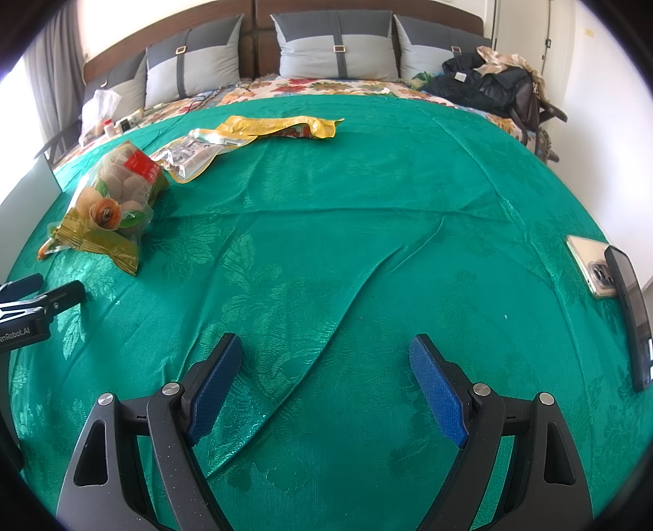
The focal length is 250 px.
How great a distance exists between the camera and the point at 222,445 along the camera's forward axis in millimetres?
86

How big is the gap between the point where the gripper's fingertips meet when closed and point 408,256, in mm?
73

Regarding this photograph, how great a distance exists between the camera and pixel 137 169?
14.4 centimetres

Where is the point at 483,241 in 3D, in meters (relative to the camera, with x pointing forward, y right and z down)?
(0.161, 0.121, -0.022)

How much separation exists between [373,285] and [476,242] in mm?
93

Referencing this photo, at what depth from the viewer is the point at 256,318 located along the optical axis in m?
0.127

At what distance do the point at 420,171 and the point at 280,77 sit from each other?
3.610ft

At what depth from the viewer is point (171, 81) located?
0.805 metres

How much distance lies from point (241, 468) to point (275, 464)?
16 millimetres

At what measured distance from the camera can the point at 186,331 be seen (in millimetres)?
121

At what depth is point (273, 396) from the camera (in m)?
0.102

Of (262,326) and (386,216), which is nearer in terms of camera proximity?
(262,326)

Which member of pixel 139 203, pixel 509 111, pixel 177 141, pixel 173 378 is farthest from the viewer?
pixel 509 111

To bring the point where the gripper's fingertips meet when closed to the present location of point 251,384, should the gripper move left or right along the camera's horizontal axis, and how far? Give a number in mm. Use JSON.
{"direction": "left", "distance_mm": 35}

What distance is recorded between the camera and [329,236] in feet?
0.535

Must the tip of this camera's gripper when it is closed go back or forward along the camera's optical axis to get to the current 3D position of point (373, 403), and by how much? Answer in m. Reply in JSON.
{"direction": "back", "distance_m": 0.029}

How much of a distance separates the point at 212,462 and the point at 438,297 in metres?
0.145

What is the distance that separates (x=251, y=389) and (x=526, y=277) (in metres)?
0.192

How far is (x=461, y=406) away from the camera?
62mm

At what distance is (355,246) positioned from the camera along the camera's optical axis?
0.158 metres

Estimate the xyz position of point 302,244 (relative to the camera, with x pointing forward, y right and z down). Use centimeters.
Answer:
(15.9, -1.3, -1.7)

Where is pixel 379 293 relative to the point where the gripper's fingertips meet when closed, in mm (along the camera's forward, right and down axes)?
(7, 30, -24)

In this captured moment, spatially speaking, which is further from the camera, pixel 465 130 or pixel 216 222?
pixel 465 130

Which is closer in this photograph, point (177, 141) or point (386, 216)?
point (386, 216)

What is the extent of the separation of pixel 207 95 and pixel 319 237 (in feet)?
3.595

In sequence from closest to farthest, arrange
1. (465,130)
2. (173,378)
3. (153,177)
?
(173,378) < (153,177) < (465,130)

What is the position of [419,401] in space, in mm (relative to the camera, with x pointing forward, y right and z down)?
(99, 44, 61)
